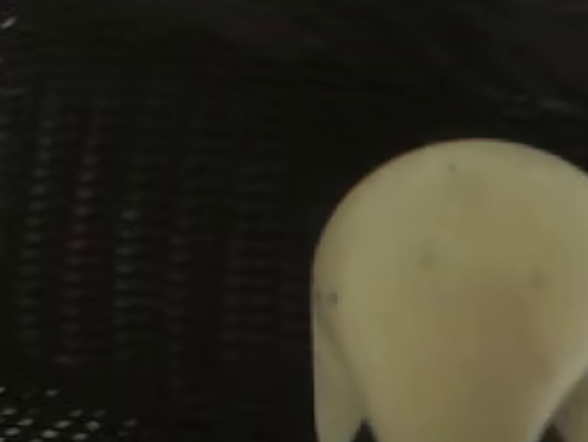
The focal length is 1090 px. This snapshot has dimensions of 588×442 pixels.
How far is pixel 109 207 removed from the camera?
1.197 feet

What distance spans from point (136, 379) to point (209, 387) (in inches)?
1.05

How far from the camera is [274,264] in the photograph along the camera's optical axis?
33.5cm

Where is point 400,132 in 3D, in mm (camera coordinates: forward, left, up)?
(317, -31, 26)

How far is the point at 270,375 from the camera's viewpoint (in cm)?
33.4

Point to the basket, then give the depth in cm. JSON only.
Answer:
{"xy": [64, 232], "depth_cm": 37.3}

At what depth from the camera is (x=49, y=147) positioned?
1.237 ft

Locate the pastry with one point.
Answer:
[478, 315]

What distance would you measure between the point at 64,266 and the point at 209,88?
78 mm

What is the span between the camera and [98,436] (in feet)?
1.13

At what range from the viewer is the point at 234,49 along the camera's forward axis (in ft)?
1.13

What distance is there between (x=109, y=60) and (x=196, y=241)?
69mm

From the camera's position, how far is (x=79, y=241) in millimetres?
370

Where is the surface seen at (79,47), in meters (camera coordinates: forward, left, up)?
(0.373, 0.070, 0.058)

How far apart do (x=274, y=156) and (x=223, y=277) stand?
0.134 ft

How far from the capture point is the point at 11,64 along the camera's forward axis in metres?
0.39
